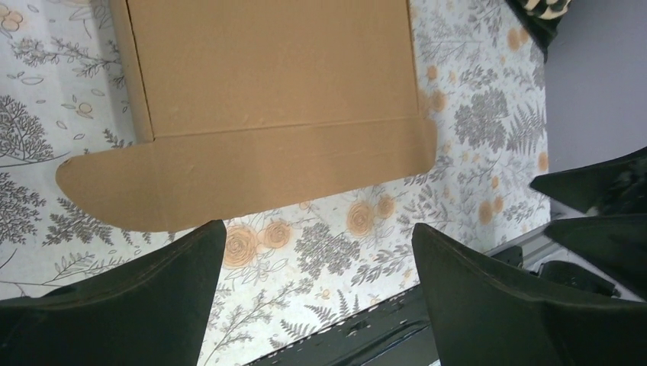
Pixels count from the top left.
Taking depth into account, the point at (132, 251) and the point at (346, 174) are 0.18 m apart.
The distance separating the point at (589, 57) and the point at (85, 135) is roughly 0.81 m.
Out of the point at (258, 176) and the point at (589, 57), closest to the camera is the point at (258, 176).
From the lens, the point at (132, 251) is about 0.25 m away.
As for the point at (85, 135) and the point at (353, 282), the farther away is the point at (353, 282).
Measured from the camera, the farther of the point at (346, 174) and the point at (366, 204) is the point at (366, 204).
Between the point at (258, 176) and the point at (366, 204), the distance is 0.18 m.
